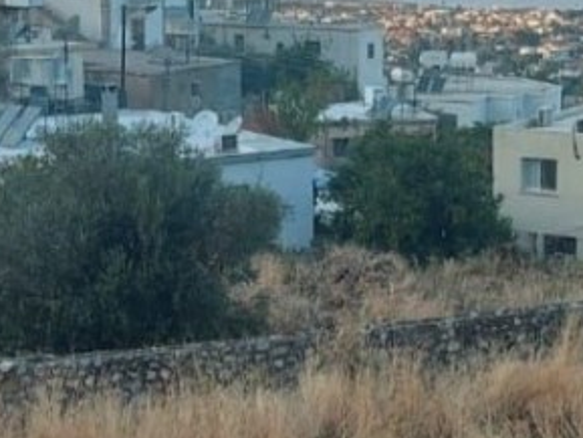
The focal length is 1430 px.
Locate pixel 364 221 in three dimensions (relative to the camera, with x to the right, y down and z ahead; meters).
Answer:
(1.32, 0.04, 26.02)

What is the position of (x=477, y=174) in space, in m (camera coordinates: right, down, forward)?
(3.46, -0.82, 26.58)

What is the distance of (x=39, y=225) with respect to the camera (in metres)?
14.1

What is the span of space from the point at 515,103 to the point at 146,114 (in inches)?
501

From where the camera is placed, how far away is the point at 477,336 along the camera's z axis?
11.6 meters

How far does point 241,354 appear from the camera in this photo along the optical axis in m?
10.9

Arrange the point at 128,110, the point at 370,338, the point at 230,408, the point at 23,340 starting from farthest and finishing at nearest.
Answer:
the point at 128,110
the point at 23,340
the point at 370,338
the point at 230,408

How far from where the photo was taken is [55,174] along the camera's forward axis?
15.2 m

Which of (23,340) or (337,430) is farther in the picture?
(23,340)

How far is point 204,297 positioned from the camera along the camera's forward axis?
46.4 ft

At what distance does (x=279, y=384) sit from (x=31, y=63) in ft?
89.2

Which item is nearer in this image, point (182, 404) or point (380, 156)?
point (182, 404)

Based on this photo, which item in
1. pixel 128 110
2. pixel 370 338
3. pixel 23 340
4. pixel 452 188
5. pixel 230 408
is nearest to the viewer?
pixel 230 408

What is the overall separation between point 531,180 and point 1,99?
14878 mm

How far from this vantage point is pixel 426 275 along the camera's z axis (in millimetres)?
21635

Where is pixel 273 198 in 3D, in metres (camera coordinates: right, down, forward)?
(-0.26, -0.29, 20.58)

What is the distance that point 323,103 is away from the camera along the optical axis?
141 ft

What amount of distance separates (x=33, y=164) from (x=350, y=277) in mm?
4775

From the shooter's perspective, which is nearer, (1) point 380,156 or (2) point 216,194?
(2) point 216,194

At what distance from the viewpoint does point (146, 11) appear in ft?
173

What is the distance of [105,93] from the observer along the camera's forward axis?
35150 millimetres

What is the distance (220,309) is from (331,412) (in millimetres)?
5456

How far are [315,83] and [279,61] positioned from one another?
558 centimetres
